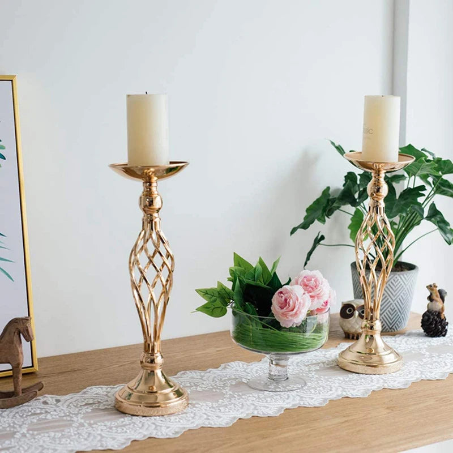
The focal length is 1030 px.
[INFO] estimated width of the owl figurine seen at (x=352, y=318) (meters): 0.05
[INFO] the white pillar candle seen at (x=147, y=129) long side (meters): 0.12
[INFO] the white pillar candle seen at (x=147, y=129) physical width (meters): 0.07
[INFO] the owl figurine seen at (x=352, y=318) long side (meters): 0.08
[INFO] the glass footed bowl width, estimated (meters): 0.16
[INFO] object length the squirrel figurine seen at (x=435, y=313) (meters): 0.11
[INFO] required jaw opening for the gray patterned flower pot (meters): 0.12
